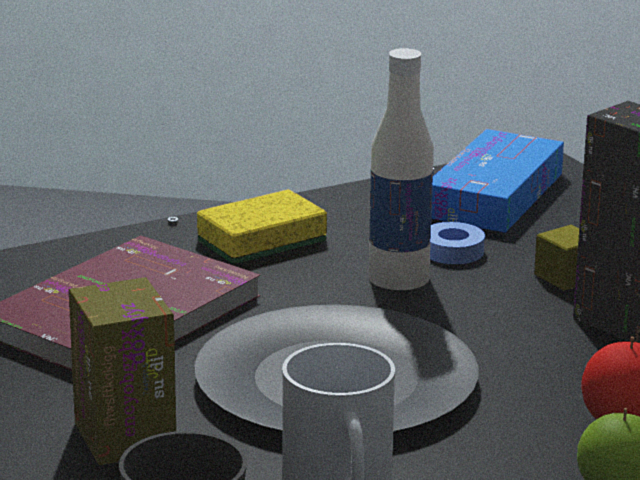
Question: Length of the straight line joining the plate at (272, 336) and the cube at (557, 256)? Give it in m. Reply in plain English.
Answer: About 0.30 meters.

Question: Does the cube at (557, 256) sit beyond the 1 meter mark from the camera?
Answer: yes

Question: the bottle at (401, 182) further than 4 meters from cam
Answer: no

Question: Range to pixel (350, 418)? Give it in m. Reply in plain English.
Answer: Pixel (350, 418) sits about 1.47 meters away.

